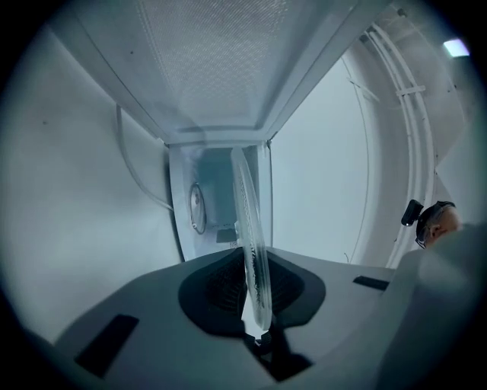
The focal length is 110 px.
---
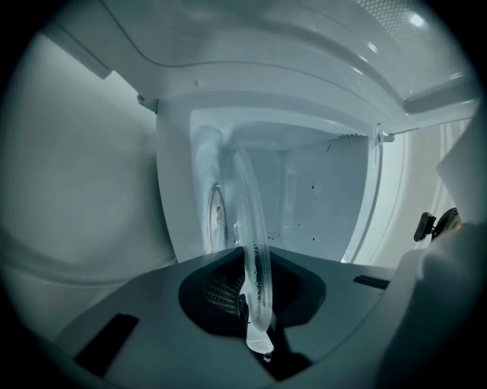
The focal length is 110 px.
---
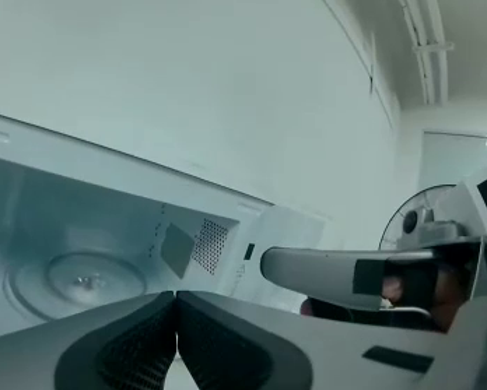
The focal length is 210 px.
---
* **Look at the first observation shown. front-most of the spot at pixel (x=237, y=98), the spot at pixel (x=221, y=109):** spot at pixel (x=237, y=98)
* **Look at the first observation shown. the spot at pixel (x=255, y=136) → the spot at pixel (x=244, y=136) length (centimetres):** 2.3
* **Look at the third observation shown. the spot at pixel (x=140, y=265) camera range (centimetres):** 39.1
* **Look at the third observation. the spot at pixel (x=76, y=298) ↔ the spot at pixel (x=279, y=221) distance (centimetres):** 30.5
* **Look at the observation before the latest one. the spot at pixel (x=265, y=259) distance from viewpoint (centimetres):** 8.1
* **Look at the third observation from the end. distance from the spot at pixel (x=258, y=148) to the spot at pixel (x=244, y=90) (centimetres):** 15.1
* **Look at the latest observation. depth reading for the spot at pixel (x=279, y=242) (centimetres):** 28.8
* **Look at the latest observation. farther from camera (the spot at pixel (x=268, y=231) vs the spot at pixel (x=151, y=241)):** spot at pixel (x=151, y=241)
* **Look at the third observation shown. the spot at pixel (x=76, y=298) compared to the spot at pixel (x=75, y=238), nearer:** spot at pixel (x=76, y=298)
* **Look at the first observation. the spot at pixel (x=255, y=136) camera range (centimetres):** 23.2
